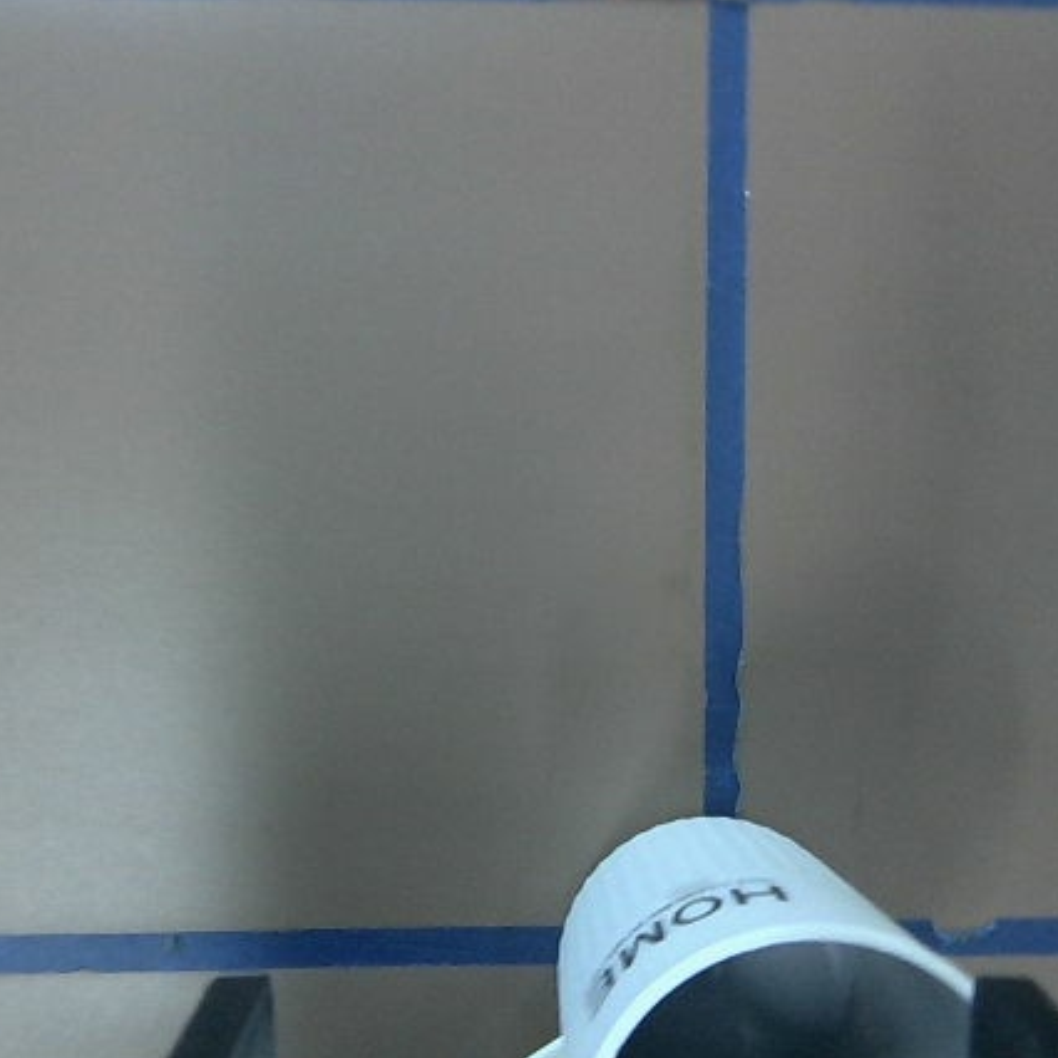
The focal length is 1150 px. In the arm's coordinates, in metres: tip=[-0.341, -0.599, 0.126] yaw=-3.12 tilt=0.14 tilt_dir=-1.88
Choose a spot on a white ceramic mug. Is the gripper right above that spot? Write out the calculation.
White ceramic mug: pixel (761, 1034)
Spot straight below the gripper: (555, 828)
Gap right in the image ≈ 0.051 m
Gap up in the image ≈ -0.052 m
Image right, in the arm's axes = (cos(yaw), sin(yaw)) = (cos(-3.12), sin(-3.12)) = (-1.000, -0.022)
Image up, in the arm's axes = (-sin(yaw), cos(yaw)) = (0.022, -1.000)
Move = gap right × image right + gap up × image up = 0.051 × (-1.000, -0.022) + (-0.052) × (0.022, -1.000) = (-0.052, 0.051) m
New position = tip + move = (-0.341, -0.599) + (-0.052, 0.051) = (-0.393, -0.548) m
Distance to move = √((-0.052)² + 0.051²) = 0.073 m
Lined up (within 0.02 m)? 0.073 ≥ 0.02, so no
